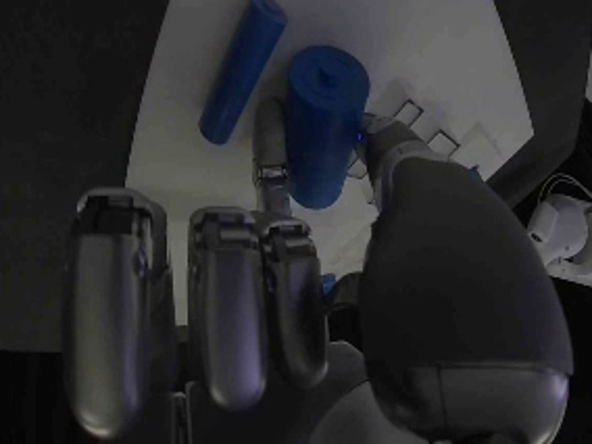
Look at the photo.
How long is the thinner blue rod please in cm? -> 5.1 centimeters.
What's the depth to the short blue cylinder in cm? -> 10.3 centimeters.
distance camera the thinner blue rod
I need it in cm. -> 9.1 centimeters.
